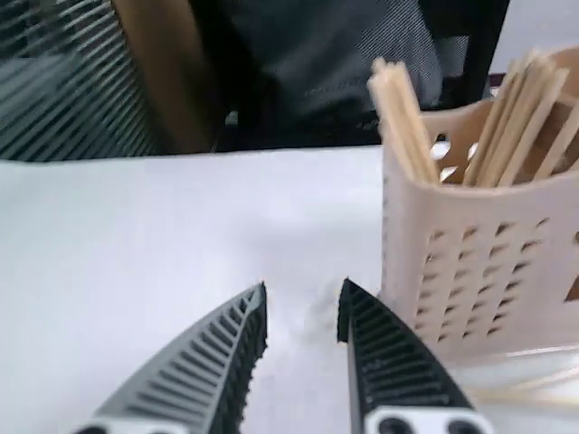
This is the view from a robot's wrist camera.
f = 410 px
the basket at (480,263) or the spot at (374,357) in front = the spot at (374,357)
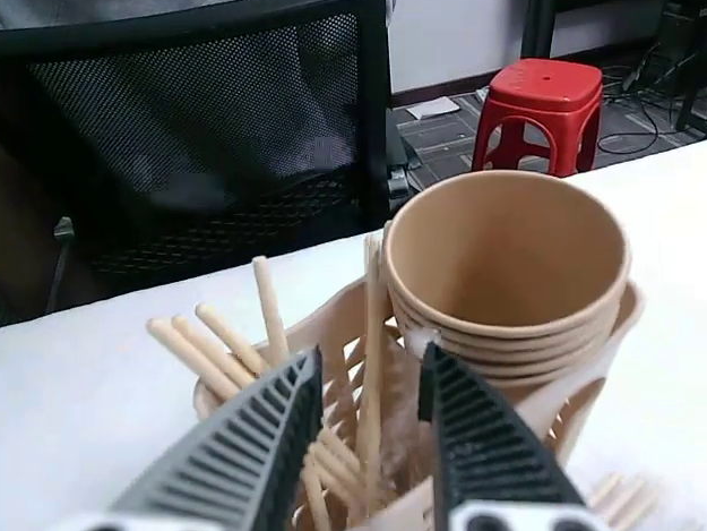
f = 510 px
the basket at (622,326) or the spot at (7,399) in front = the basket at (622,326)
